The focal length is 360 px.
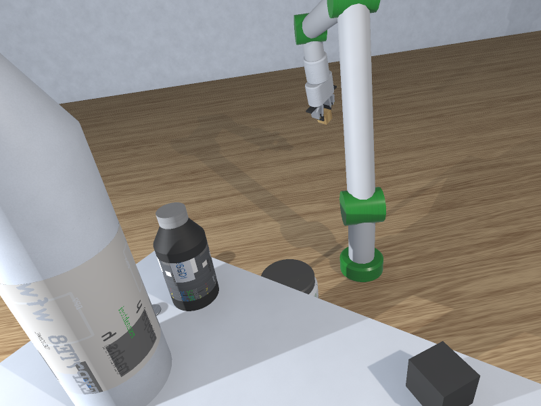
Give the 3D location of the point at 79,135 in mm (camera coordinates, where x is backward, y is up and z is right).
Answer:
(-229, 43, -121)

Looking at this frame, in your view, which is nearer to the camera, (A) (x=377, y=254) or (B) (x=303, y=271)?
(B) (x=303, y=271)

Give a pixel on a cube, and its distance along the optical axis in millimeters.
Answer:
[441,377], 265 millimeters

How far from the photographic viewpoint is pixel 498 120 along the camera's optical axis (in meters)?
1.338

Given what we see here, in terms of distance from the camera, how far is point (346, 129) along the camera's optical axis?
2.001 ft

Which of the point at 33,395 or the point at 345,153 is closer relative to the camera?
the point at 33,395

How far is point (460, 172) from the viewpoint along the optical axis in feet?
3.390

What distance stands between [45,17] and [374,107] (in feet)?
7.104

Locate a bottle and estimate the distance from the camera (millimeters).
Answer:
(184, 258), 364 millimeters

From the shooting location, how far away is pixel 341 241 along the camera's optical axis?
0.827 metres

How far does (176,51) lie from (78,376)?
258.9cm

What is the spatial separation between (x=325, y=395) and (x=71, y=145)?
0.880 feet

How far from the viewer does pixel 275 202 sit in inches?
39.89

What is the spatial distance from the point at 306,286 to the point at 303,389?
21.9cm

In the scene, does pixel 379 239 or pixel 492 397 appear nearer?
pixel 492 397

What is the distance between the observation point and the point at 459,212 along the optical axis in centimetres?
87.0

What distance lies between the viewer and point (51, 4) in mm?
2285

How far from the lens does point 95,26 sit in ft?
7.799

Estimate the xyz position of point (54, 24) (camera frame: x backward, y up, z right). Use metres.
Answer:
(-2.338, 1.158, -1.399)
